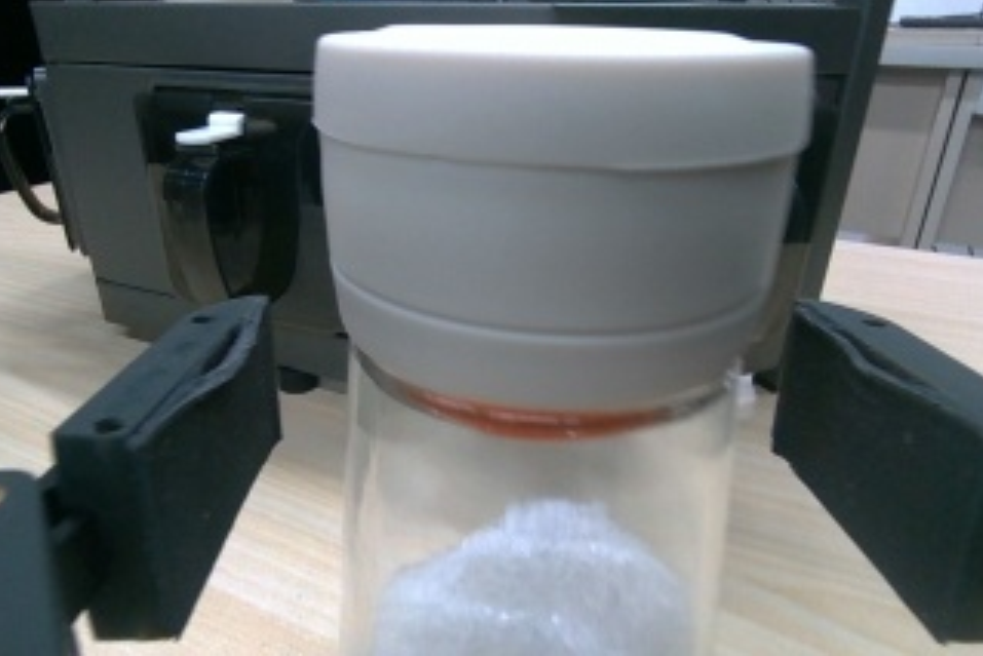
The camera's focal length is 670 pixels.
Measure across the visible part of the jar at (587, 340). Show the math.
Real span ≈ 4.8 cm
Opposite edges: (349, 340), (750, 340)
Span in pixels = 750 - 349 = 401 px
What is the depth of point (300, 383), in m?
0.27
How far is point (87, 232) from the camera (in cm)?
29.8
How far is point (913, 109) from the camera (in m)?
1.47
